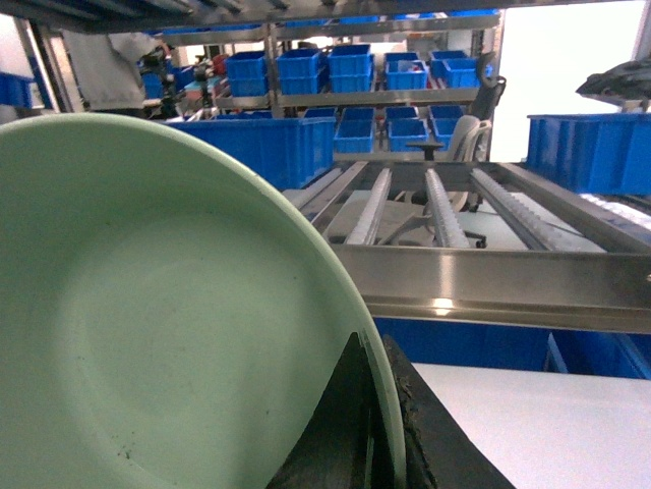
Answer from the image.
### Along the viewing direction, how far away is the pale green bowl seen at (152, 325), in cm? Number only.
12.4

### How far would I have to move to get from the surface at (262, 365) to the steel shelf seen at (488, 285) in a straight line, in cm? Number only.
45.7

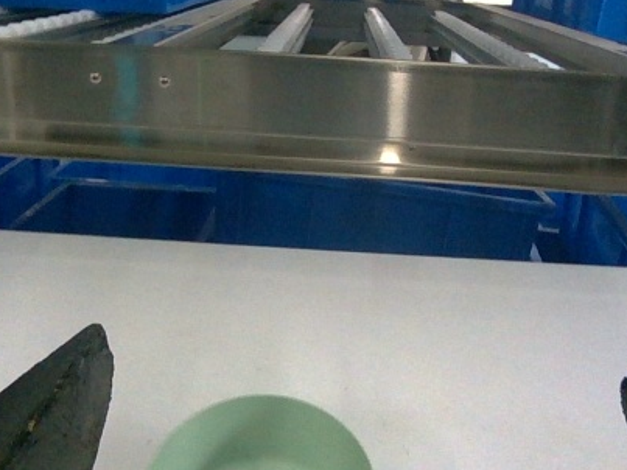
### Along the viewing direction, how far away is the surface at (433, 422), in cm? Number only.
42.1

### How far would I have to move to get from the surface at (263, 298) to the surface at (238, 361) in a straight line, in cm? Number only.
7.7

